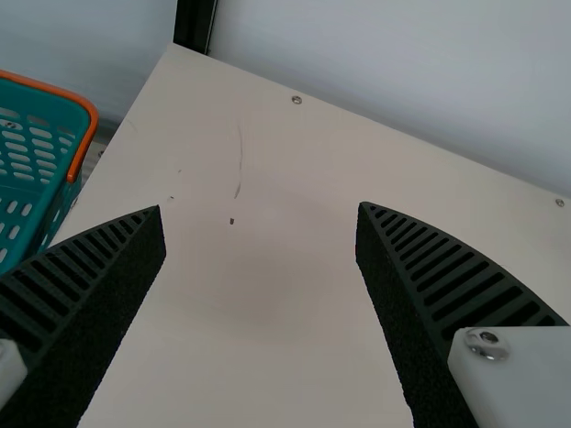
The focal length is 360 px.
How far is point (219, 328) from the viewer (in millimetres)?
281

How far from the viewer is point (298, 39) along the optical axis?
0.455 metres

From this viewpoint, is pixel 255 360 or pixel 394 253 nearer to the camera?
pixel 394 253

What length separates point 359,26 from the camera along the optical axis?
0.434 metres

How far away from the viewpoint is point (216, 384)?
0.260 meters

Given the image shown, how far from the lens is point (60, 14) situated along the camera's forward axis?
0.453 m

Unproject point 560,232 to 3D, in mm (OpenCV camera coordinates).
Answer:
(402, 27, 519)

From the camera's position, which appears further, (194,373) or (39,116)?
(39,116)

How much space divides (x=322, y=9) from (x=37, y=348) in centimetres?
45.2

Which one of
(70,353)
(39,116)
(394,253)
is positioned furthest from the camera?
(39,116)

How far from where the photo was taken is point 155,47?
0.484 m

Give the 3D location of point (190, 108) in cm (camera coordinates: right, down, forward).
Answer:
(-10.3, -11.5, 38.7)

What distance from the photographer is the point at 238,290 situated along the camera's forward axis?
30.3cm

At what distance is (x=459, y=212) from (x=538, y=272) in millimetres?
126

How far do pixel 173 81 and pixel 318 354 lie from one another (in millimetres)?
324

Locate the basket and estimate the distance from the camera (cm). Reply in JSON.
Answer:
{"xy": [78, 159], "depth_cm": 33.6}

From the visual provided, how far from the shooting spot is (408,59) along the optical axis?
0.466m

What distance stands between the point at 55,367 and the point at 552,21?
22.08 inches
